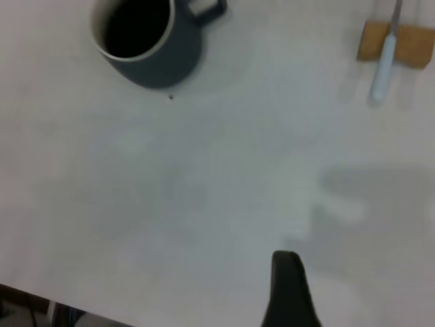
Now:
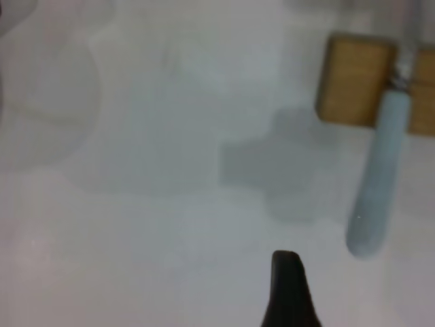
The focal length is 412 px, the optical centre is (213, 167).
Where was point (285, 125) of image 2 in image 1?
[337, 70]
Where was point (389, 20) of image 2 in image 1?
[387, 22]
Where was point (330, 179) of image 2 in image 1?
[360, 98]
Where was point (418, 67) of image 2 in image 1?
[399, 32]
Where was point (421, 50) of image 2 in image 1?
[400, 26]
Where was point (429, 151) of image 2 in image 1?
[410, 84]
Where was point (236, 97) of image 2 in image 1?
[313, 56]
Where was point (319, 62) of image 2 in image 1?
[355, 40]
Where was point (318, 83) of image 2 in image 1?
[354, 50]
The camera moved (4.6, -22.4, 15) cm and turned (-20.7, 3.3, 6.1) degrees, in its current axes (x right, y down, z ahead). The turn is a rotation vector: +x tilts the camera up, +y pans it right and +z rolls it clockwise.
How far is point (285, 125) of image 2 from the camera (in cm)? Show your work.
Same point in image 1: (337, 70)
Lens distortion: small
Without the rotation = (337, 70) rotated by (20.7, -3.3, -6.1) degrees = (309, -121)
Shift in y = -121 - 125 = -246 px
Pixels from centre = -121 - 167 = -288 px
Depth = (focal length * move down - pixels from centre * move ahead) / shift = (412 * (-22.4) - (-288) * 15) / (-246) = (-9228.8 - (-4320)) / (-246) = -4908.8 / (-246) = 20.0 cm
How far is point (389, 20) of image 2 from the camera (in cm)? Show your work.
Same point in image 1: (387, 22)
Lens distortion: small
Without the rotation = (387, 22) rotated by (20.7, -3.3, -6.1) degrees = (368, -195)
Shift in y = -195 - 20 = -215 px
Pixels from centre = -195 - 167 = -362 px
Depth = (focal length * move down - pixels from centre * move ahead) / shift = (412 * (-22.4) - (-362) * 15) / (-215) = (-9228.8 - (-5430)) / (-215) = -3798.8 / (-215) = 17.7 cm
